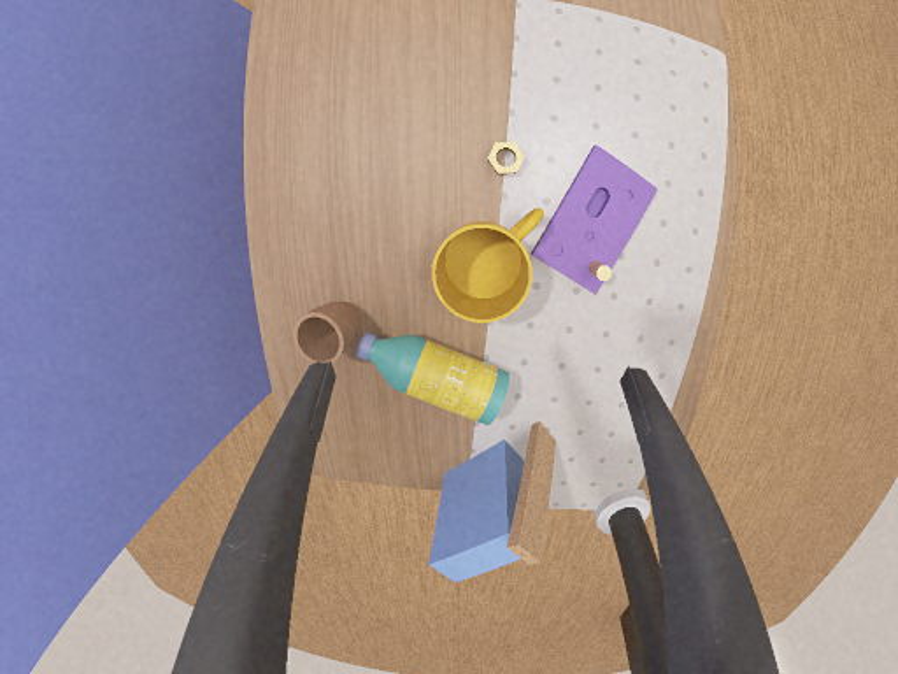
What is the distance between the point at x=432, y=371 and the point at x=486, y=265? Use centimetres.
12.5
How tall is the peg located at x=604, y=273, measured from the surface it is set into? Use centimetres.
3.2
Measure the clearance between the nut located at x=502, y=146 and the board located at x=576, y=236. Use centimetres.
5.6
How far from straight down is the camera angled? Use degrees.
21
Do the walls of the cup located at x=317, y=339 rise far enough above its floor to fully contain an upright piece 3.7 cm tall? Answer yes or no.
yes
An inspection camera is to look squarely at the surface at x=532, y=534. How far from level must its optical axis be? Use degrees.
14
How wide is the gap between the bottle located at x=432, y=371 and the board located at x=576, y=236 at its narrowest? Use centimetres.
12.3
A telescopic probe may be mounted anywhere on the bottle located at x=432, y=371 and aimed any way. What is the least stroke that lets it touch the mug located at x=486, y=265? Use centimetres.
5.4
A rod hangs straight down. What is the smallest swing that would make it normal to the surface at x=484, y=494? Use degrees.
90
